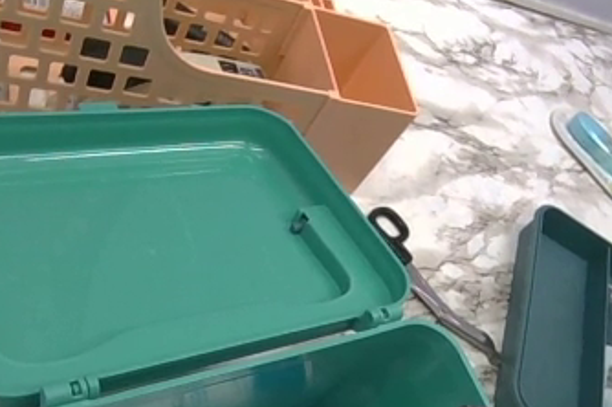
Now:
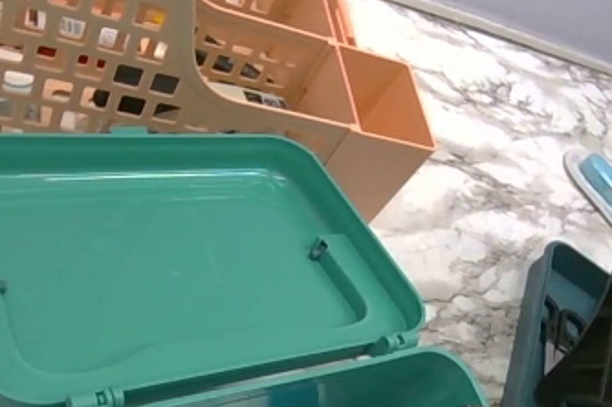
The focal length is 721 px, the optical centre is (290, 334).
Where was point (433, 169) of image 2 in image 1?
[417, 134]
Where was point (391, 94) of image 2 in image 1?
[371, 58]
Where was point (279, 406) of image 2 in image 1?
[265, 384]
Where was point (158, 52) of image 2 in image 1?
[127, 22]
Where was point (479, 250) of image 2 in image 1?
[466, 215]
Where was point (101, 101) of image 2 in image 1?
[69, 77]
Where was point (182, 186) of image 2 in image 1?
[156, 162]
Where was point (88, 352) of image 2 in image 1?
[64, 339]
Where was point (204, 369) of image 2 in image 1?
[183, 352]
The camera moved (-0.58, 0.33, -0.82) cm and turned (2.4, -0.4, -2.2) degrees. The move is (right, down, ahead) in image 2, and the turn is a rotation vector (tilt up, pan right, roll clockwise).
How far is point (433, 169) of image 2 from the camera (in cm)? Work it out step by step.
In image 1: (417, 134)
Lens distortion: small
Corrected for the turn = (417, 134) rotated by (-2.4, 0.4, 2.2) degrees = (428, 171)
Disparity in x = 428 - 433 = -5 px, too small to triangulate
Depth by eye: about 62.2 cm
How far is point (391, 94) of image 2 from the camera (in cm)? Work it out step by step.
In image 1: (371, 58)
Lens distortion: small
Corrected for the turn = (371, 58) rotated by (-2.4, 0.4, 2.2) degrees = (385, 95)
Disparity in x = 385 - 391 = -6 px, too small to triangulate
Depth by eye: about 52.8 cm
